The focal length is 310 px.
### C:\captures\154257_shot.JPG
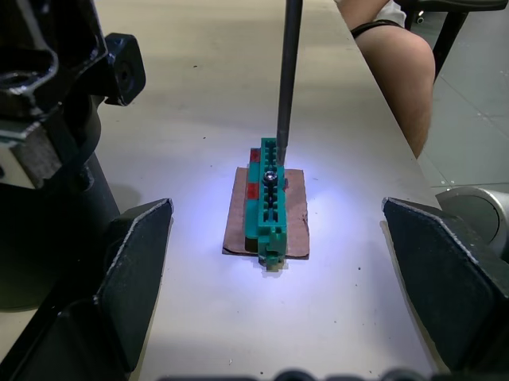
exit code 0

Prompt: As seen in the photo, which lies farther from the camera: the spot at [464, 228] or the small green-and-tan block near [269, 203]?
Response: the small green-and-tan block near [269, 203]

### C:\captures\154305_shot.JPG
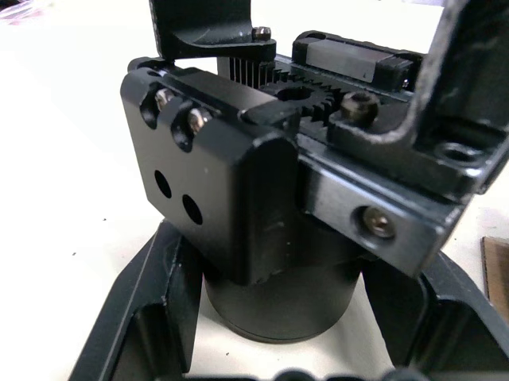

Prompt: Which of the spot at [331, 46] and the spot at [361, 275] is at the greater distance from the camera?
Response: the spot at [361, 275]

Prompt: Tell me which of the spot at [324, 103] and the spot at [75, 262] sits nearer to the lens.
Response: the spot at [324, 103]

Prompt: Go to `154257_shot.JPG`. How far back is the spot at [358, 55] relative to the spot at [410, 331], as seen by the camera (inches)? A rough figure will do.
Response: 5 inches

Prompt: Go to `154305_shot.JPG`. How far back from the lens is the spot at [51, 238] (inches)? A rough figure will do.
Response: 4 inches

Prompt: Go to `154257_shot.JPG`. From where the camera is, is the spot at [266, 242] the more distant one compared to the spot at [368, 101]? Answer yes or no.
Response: no

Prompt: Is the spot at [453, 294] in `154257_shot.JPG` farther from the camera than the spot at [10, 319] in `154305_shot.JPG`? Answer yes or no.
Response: no

